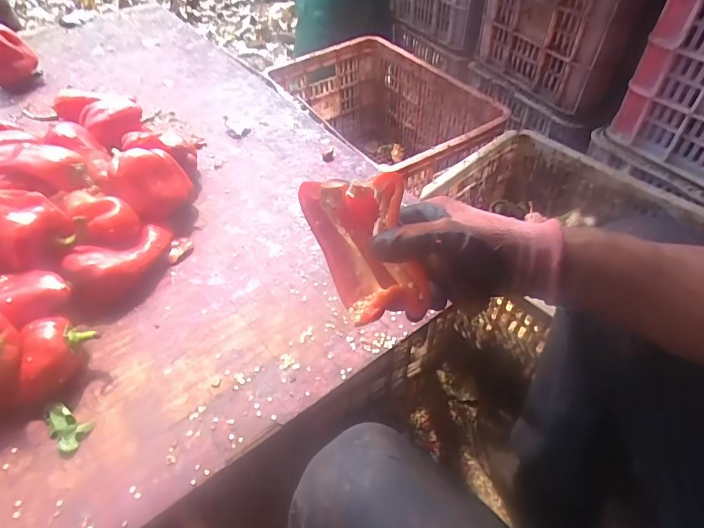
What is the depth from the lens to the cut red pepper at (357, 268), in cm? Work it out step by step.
Edges: (329, 180), (365, 325)
True span parallel to the image plane ≈ 12.5 cm
Span in the image = √((365 - 329)² + (325 - 180)²) = 149 px
Focal length ≈ 430 px
Depth = focal length × true span / span in the image = 430 × 12.5 / 149 = 36.1 cm
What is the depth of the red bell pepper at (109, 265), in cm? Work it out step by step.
Edges: (62, 273), (172, 238)
True span parallel to the image plane ≈ 13.9 cm
Span in the image = √((172 - 62)² + (273 - 238)²) = 115 px
Depth = focal length × true span / span in the image = 430 × 13.9 / 115 = 52.0 cm
